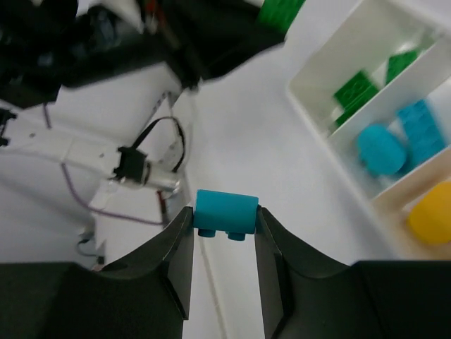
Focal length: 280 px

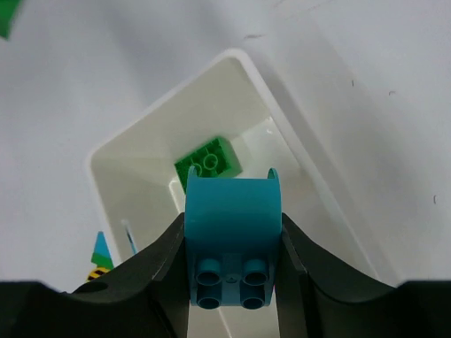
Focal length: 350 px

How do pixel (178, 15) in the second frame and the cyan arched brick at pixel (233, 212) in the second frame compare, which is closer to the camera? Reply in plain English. It's the cyan arched brick at pixel (233, 212) in the second frame.
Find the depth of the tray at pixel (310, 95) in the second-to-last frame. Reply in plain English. Depth: 36.5 centimeters.
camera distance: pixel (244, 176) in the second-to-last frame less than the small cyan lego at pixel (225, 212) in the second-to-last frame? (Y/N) N
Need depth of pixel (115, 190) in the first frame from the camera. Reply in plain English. I'd estimate 102.7 centimeters.
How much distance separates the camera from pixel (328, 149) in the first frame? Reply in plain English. Depth: 28.2 centimeters.
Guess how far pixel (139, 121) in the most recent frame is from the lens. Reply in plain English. The camera is 24.3 centimeters from pixel (139, 121) in the most recent frame.
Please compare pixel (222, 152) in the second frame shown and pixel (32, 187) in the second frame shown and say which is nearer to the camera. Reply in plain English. pixel (222, 152) in the second frame shown
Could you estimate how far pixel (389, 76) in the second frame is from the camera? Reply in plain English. Pixel (389, 76) in the second frame sits about 26.7 centimeters away.
